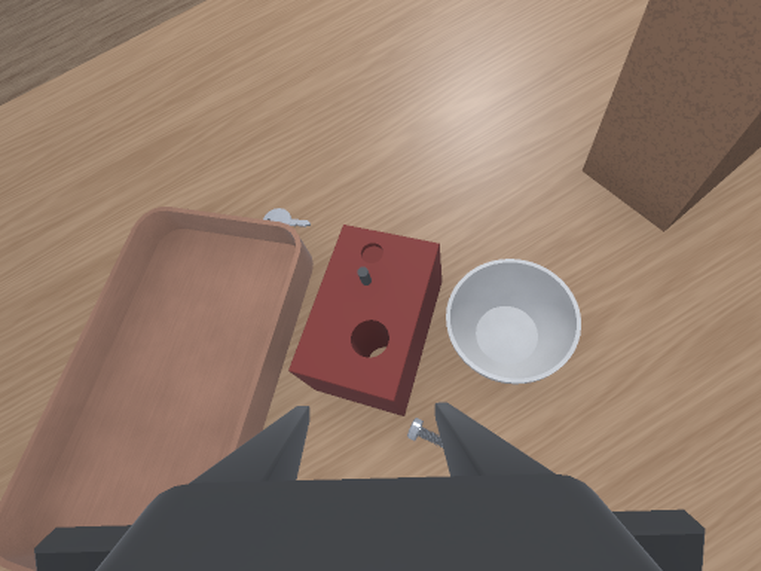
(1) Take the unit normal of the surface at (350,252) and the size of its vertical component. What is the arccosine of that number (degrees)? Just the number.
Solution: 0
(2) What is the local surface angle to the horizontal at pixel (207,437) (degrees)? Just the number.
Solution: 0
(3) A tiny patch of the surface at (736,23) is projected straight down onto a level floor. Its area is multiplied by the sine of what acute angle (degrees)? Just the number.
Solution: 0
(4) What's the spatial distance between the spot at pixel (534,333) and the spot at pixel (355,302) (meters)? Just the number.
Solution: 0.140
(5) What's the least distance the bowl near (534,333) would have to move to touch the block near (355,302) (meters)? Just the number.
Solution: 0.014
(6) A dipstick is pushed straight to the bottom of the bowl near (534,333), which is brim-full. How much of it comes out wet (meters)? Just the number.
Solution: 0.038
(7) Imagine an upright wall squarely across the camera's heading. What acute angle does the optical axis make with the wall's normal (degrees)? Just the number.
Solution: 65
